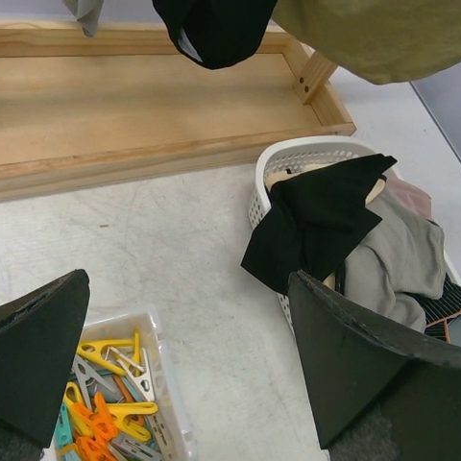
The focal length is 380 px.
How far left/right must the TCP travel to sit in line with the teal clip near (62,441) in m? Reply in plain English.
0.115 m left, approximately.
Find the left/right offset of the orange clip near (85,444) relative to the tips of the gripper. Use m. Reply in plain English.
0.099 m left, approximately.
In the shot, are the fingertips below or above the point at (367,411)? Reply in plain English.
The fingertips appear above the point at (367,411) in the shot.
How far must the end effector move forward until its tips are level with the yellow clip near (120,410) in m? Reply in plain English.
Something like 0.013 m.
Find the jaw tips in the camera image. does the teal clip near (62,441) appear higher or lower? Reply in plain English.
The teal clip near (62,441) is lower in the camera image.
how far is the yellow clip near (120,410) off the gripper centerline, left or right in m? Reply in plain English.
My estimate is 0.072 m left.
